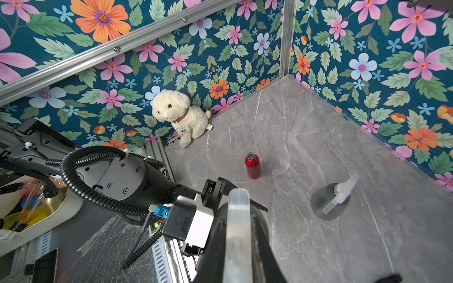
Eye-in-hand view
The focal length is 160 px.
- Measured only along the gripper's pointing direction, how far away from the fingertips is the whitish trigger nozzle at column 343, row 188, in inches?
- Looks like 7.9 in.
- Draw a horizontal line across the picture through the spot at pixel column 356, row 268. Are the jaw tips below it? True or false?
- False.
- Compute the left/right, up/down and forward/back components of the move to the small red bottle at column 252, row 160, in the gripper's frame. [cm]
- Measured from the fingertips in the gripper's own frame, the small red bottle at column 252, row 160 lies 5.5 cm to the right, 19.1 cm down and 35.0 cm forward.
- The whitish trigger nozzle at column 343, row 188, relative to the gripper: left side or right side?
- Looks like right.
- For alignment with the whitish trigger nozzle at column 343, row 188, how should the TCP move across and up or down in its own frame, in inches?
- It's 9.2 in to the right and 6.1 in down.
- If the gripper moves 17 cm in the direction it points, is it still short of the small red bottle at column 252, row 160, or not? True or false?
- true
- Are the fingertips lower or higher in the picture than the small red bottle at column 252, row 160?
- The fingertips are lower in the picture.
